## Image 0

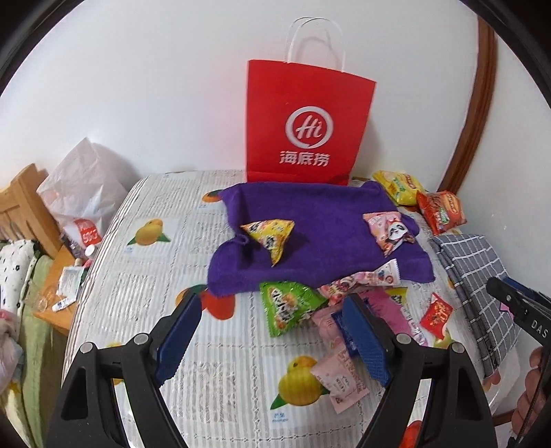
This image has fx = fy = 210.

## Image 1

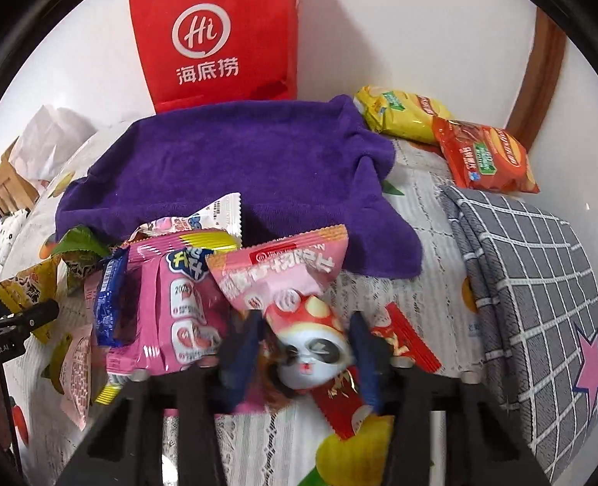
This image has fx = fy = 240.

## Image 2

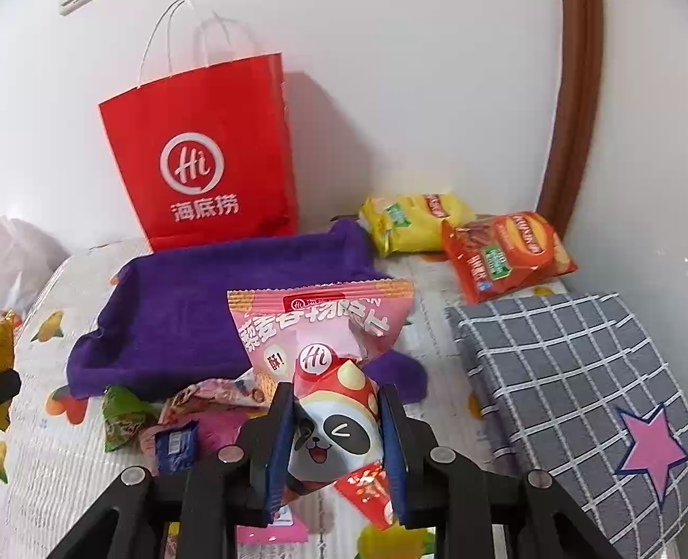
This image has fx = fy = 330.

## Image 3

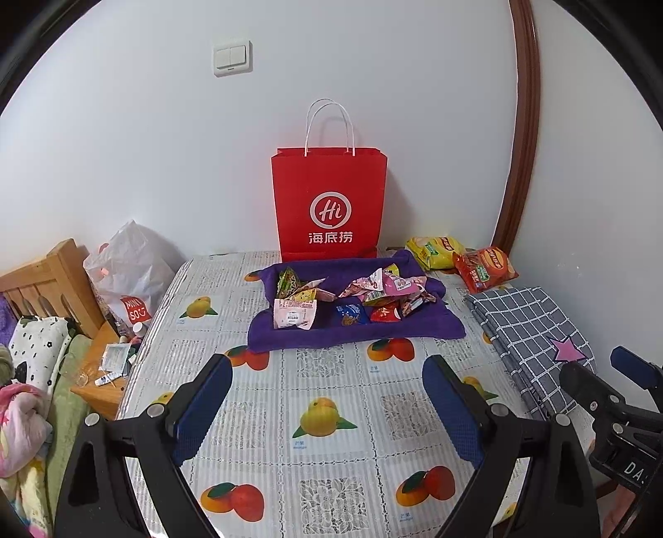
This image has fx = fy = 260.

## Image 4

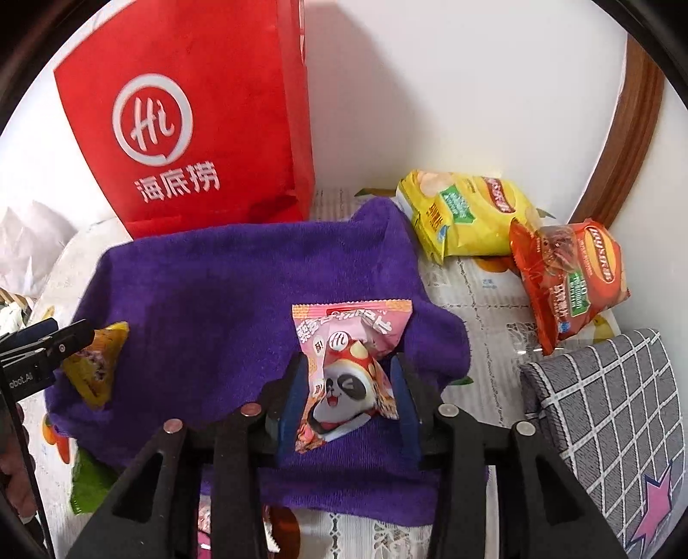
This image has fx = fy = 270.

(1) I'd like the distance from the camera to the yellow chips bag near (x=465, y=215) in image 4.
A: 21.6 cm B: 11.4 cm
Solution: A
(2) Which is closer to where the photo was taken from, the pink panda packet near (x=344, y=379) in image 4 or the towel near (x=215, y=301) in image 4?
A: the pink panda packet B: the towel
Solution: A
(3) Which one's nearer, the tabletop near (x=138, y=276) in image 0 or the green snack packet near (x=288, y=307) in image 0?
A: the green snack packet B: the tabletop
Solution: A
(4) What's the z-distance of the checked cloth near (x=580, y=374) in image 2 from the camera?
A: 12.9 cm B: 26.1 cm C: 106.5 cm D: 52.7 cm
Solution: B
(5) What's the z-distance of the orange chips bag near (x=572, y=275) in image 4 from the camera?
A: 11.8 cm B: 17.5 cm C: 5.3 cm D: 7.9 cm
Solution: B
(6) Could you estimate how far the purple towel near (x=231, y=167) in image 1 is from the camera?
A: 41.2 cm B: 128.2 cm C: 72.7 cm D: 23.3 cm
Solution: D
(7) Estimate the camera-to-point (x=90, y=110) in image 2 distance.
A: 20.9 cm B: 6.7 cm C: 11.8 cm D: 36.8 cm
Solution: D
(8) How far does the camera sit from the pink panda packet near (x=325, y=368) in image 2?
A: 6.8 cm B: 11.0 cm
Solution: B
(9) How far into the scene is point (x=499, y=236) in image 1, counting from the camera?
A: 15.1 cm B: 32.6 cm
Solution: A
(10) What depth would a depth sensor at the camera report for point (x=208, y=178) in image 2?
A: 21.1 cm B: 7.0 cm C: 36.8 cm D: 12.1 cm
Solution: C
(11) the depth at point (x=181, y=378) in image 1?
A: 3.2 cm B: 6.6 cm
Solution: B
